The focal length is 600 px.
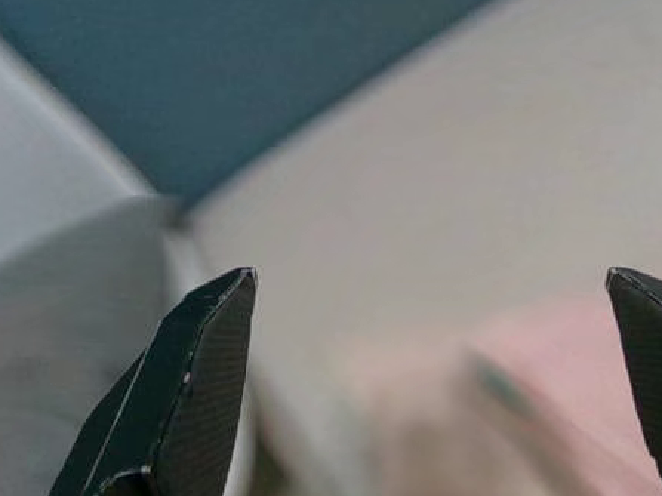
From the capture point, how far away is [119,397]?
0.258 ft

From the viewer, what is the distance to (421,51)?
87.5 centimetres

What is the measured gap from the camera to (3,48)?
0.525m

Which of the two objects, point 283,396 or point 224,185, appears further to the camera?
point 224,185

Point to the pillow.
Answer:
(28,353)

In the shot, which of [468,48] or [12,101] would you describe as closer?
[12,101]

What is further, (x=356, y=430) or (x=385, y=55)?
(x=385, y=55)

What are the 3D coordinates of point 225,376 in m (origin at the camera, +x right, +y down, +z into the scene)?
(-0.016, 0.020, 0.095)

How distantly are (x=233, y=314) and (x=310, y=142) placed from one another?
722 millimetres

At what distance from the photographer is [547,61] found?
2.592 ft

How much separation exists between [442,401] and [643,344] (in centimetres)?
37.2

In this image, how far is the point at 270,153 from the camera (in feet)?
2.712

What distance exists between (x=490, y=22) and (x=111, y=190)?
0.608m

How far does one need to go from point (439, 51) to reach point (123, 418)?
86.6 cm

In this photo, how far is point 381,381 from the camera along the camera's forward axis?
0.488m

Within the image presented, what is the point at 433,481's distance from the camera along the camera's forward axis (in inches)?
16.30

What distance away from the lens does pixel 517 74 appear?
31.00 inches

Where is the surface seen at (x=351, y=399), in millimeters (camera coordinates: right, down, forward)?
(17, 120, 488)
